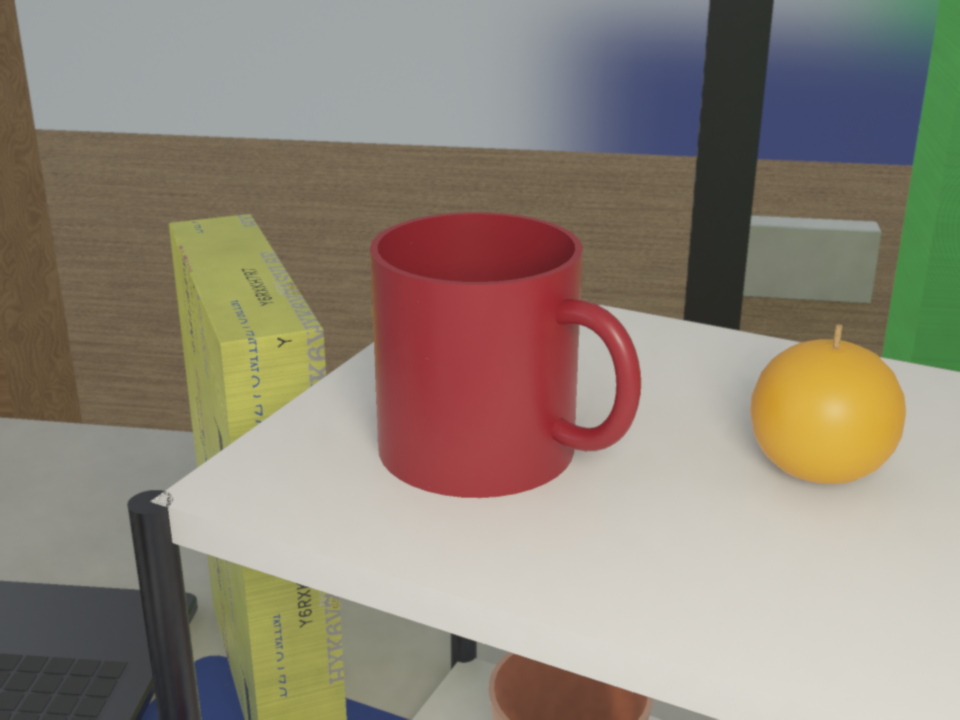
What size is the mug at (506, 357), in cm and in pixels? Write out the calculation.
Physical size ≈ 12.5 cm
Endpoints: (501, 213), (512, 494)
Apparent size = √((512 - 501)² + (494 - 213)²) = 281 px
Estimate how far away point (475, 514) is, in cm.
47.9
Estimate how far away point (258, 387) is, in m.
0.622
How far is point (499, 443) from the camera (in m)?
0.480
